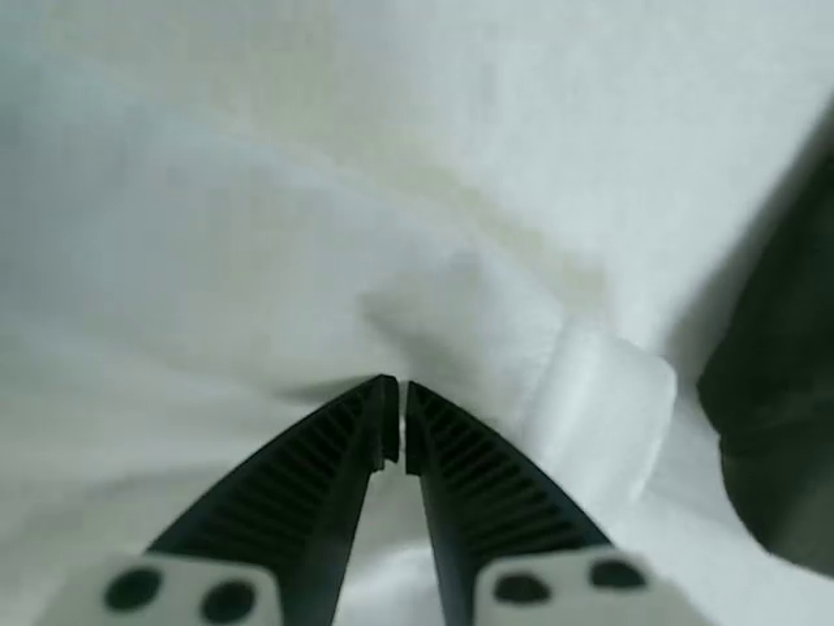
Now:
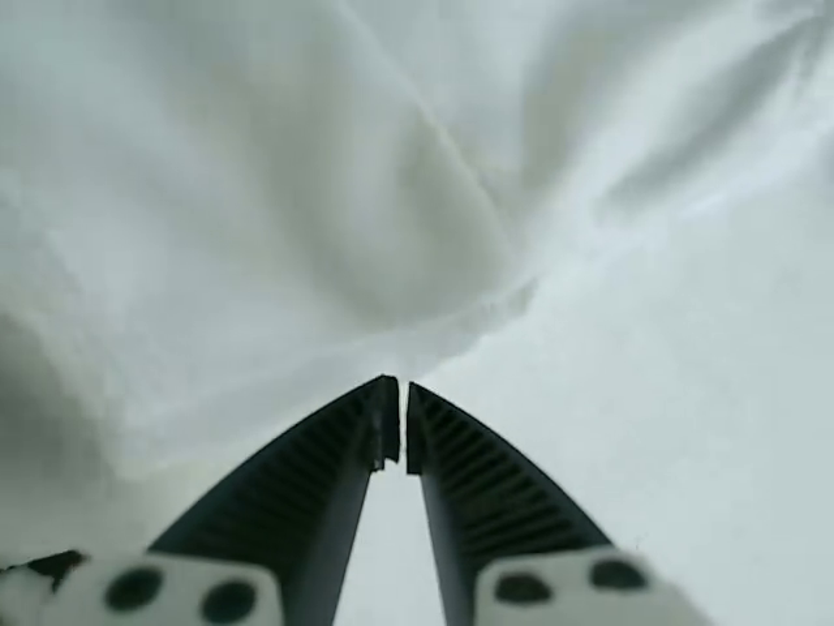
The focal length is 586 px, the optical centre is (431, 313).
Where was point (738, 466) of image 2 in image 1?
out of view
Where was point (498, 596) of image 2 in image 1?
on the gripper
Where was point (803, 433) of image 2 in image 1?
out of view
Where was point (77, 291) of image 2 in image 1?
out of view
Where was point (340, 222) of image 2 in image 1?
hidden
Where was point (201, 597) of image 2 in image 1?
on the gripper
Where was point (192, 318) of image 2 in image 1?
out of view
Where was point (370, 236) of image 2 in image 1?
hidden
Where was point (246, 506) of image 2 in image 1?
on the gripper
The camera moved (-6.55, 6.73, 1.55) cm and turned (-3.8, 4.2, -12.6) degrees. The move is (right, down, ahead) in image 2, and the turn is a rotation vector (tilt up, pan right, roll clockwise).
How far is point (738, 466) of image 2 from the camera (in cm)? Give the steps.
Match in image 1: out of view, so can't triangulate
Estimated depth ≈ 16.1 cm
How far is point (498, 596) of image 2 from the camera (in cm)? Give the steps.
Match in image 1: it moves with the camera, so can't triangulate
Estimated depth ≈ 7.3 cm
